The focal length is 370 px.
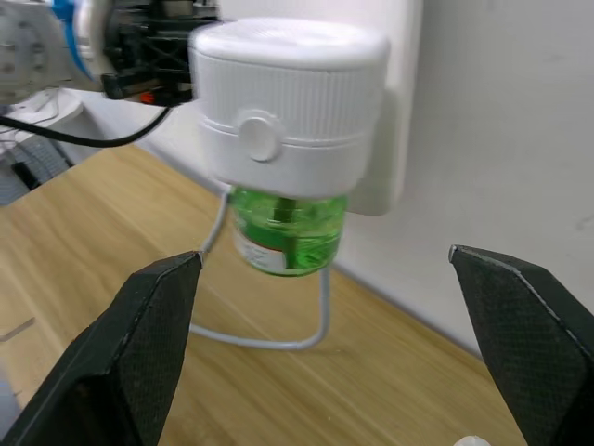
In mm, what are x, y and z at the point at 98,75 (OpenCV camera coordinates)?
(-107, -80, 192)

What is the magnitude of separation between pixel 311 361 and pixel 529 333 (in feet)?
0.965

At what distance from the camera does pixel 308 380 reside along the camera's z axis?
1.087 ft

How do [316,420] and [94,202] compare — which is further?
[94,202]

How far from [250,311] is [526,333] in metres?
0.327

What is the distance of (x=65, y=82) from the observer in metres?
0.214

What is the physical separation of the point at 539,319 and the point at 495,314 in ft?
0.050

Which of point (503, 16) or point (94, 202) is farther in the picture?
point (94, 202)

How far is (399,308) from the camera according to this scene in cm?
37.3

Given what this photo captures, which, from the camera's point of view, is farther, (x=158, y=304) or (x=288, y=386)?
(x=288, y=386)

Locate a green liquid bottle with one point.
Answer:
(285, 232)

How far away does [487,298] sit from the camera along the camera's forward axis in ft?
0.278

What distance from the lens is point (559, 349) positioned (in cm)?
6.3

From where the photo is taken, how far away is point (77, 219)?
51.3 centimetres

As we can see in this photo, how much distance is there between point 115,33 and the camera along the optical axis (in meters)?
0.182

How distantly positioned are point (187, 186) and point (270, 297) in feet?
0.785

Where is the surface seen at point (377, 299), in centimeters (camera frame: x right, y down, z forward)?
(8.2, 7.8, 37.4)

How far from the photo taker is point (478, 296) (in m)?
0.089
